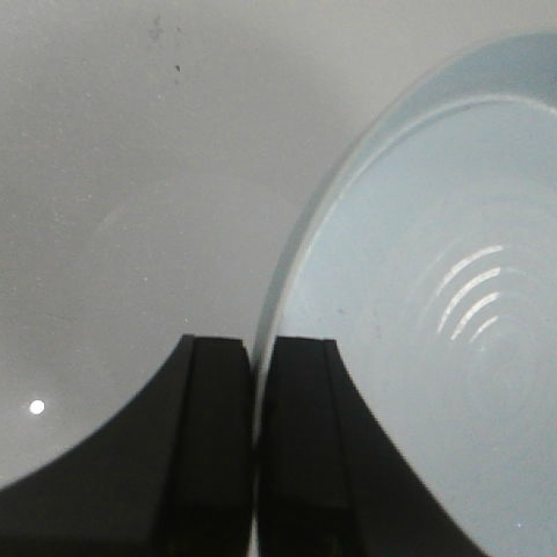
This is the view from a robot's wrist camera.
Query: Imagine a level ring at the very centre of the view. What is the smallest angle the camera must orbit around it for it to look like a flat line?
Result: Roughly 62°
